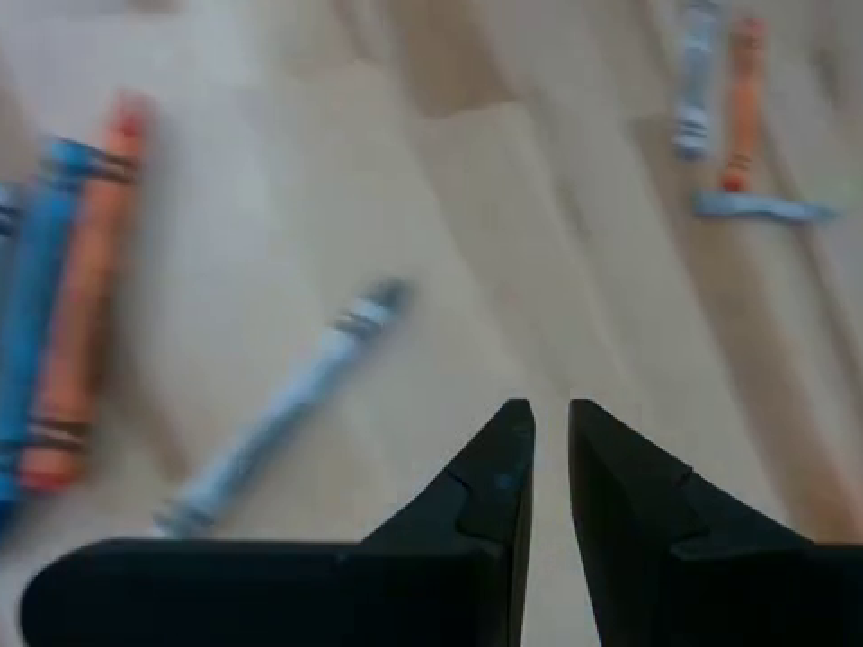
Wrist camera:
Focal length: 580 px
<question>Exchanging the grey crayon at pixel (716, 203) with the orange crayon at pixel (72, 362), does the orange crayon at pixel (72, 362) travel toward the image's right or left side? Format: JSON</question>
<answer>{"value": "right"}</answer>
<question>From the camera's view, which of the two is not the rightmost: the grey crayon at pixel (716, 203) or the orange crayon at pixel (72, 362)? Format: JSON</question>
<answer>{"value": "the orange crayon"}</answer>
